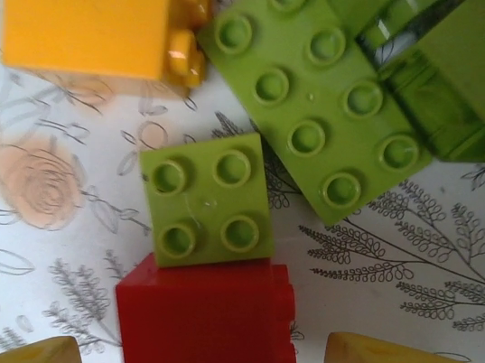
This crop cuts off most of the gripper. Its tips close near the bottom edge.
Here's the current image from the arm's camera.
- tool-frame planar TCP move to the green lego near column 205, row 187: 1mm right, 41mm up.
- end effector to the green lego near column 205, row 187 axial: 14mm.
